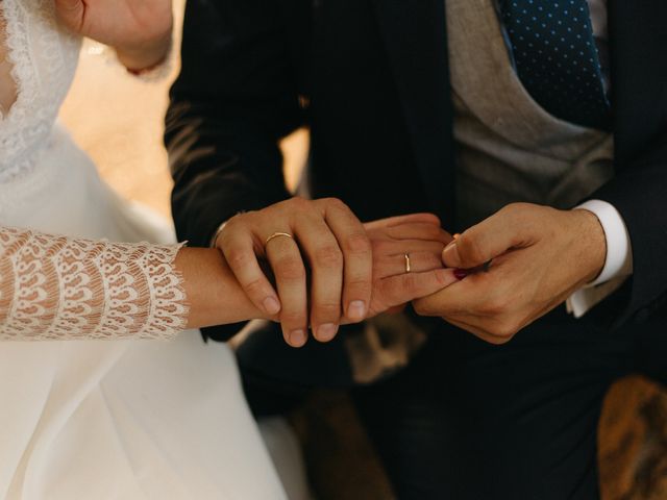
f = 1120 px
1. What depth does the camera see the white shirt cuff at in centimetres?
78.7 centimeters
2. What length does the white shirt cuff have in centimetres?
8.0 centimeters
